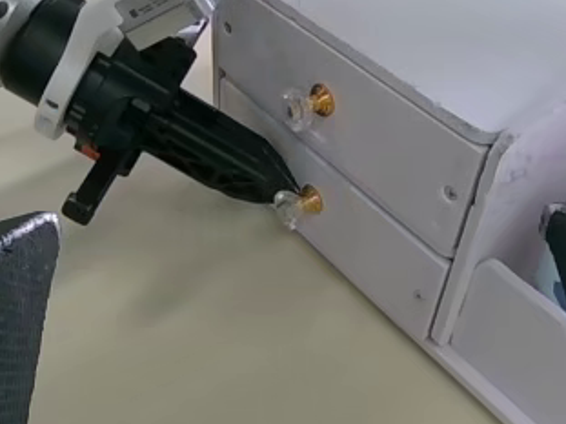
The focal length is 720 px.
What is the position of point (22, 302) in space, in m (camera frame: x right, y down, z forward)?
(-0.031, 0.011, 0.084)

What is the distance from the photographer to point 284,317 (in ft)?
1.056

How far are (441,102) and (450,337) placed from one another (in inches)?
4.18

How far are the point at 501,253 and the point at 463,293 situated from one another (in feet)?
0.068

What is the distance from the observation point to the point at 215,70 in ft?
1.136

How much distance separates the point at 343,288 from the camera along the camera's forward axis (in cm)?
33.4

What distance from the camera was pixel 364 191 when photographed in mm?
286

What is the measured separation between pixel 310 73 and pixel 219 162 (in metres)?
0.055

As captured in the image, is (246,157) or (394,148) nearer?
(394,148)

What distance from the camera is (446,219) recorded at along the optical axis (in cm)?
25.4

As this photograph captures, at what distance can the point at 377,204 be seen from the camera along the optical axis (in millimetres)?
286

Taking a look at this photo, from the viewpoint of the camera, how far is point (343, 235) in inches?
12.45

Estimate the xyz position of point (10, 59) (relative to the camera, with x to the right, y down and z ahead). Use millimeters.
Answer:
(-113, -63, 284)

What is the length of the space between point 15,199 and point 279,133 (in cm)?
14.7

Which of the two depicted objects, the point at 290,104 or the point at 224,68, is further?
the point at 224,68

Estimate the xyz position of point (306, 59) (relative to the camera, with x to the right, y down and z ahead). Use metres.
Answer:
(0.009, -0.061, 0.282)

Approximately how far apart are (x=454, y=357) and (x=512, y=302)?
50 millimetres

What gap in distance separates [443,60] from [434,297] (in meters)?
0.090

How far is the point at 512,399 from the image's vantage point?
0.281 metres

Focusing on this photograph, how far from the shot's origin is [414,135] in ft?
0.821

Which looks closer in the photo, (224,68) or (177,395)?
(177,395)
